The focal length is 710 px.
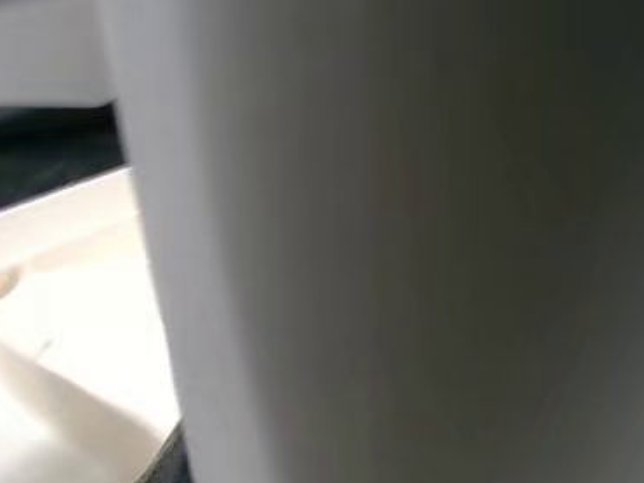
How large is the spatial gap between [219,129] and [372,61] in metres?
0.012

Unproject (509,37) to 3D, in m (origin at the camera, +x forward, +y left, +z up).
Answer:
(0.040, -0.011, 0.012)

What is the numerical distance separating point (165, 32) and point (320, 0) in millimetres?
13

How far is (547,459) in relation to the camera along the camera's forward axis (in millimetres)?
50

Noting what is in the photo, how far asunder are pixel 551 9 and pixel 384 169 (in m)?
0.013

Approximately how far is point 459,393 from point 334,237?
0.014 m

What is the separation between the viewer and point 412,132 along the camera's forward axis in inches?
1.70

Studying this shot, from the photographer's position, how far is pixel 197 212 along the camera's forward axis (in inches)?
2.10

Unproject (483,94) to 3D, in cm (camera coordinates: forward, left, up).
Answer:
(4.2, -1.0, 0.9)

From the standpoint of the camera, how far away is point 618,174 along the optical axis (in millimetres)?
43

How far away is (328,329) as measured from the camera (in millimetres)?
50

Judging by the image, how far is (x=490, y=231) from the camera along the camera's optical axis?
0.044 metres

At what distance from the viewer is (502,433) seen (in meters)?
0.049

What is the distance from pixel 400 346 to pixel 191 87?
0.023 m

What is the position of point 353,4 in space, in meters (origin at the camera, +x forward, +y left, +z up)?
(0.041, -0.002, 0.014)

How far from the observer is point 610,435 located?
49 mm

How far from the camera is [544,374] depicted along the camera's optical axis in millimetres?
48
